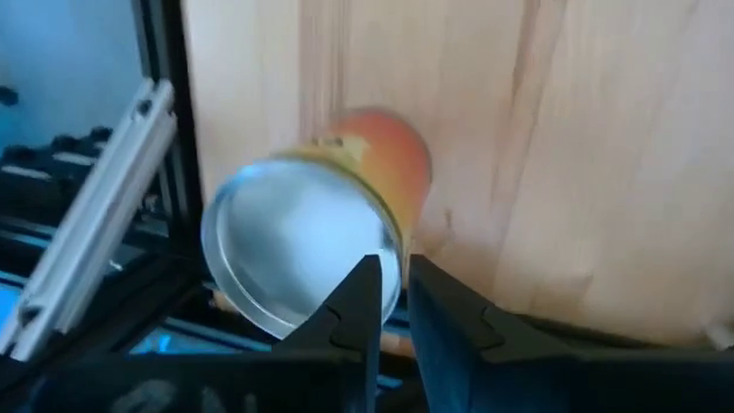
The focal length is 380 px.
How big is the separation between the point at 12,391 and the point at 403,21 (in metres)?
0.231

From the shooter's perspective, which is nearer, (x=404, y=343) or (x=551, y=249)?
(x=551, y=249)

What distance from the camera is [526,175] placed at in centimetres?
18.3

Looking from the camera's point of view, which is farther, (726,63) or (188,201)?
(188,201)

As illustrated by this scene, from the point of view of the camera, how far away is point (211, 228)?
0.124 metres

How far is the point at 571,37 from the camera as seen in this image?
0.156 metres

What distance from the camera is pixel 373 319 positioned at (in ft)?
0.218

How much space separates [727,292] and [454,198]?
0.443 ft

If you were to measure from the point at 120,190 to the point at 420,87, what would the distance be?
16.4cm

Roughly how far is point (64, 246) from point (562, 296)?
257 millimetres

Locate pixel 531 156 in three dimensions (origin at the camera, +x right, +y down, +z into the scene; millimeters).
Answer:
(78, -24, 179)

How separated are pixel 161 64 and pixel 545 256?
0.235m

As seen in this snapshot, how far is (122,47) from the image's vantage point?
0.867ft

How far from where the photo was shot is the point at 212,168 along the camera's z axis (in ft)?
0.762

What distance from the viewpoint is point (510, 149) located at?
0.180 metres

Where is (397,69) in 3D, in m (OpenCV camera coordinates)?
(0.015, -0.066, 0.179)

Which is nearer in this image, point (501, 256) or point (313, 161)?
point (313, 161)

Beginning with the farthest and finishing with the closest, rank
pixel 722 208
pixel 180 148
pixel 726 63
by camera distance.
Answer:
pixel 180 148 → pixel 722 208 → pixel 726 63

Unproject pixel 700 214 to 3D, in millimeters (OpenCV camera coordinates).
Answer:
(150, 4, 169)

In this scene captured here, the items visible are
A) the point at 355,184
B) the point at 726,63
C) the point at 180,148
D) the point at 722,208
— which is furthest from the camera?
the point at 180,148

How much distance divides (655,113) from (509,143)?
0.192ft

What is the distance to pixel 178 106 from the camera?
0.713 feet

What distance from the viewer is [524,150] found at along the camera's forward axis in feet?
0.586
